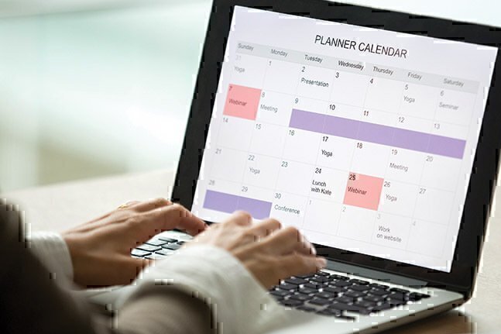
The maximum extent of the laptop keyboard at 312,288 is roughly 26.0 centimeters.
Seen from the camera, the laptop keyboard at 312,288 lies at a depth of 125.9 centimeters.
